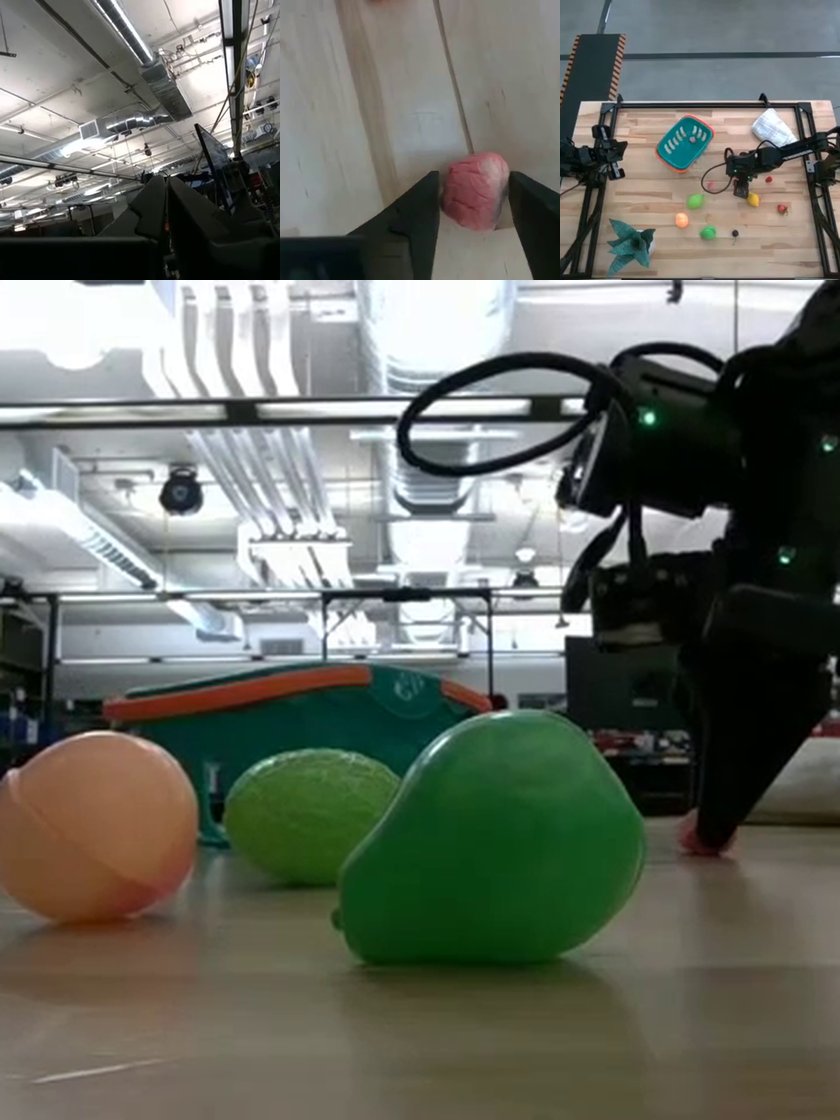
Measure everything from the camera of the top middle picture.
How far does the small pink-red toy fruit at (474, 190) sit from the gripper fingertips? 0.013 m
